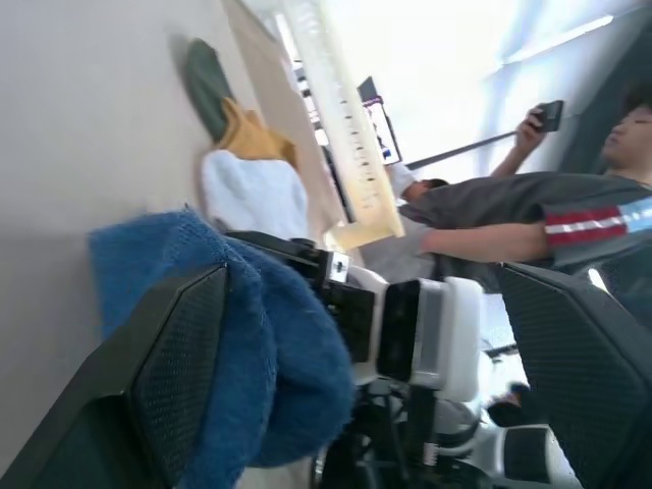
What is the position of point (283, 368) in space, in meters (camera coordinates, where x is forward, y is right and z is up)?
(0.112, -0.012, -0.033)

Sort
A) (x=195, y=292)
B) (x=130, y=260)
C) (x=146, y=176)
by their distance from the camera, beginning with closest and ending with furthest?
(x=195, y=292), (x=130, y=260), (x=146, y=176)

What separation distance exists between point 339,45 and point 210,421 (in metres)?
0.439

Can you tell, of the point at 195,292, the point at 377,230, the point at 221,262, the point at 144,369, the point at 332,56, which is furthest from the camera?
the point at 377,230

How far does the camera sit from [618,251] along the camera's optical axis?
87.7 cm

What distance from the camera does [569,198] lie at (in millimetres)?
898

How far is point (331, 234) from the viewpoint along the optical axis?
574 mm

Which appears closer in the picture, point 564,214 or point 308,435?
point 308,435

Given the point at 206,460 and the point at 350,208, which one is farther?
the point at 350,208

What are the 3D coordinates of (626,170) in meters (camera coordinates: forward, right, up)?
(0.948, 0.714, 0.188)

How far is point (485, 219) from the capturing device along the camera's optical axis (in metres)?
0.958

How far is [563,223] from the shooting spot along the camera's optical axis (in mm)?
877

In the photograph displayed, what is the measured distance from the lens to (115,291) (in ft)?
0.443

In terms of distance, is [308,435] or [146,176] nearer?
[308,435]

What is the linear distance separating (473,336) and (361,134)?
0.346 metres

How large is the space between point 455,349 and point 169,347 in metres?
0.110

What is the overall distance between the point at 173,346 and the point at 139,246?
0.081 meters

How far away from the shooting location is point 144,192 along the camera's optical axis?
19.5 centimetres

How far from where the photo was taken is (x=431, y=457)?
0.523 ft

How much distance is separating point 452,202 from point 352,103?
62.5 cm

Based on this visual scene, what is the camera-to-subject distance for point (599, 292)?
0.241 ft

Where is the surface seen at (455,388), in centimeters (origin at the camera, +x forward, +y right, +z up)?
(14.3, 4.6, -5.0)

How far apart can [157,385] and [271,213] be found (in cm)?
25.4
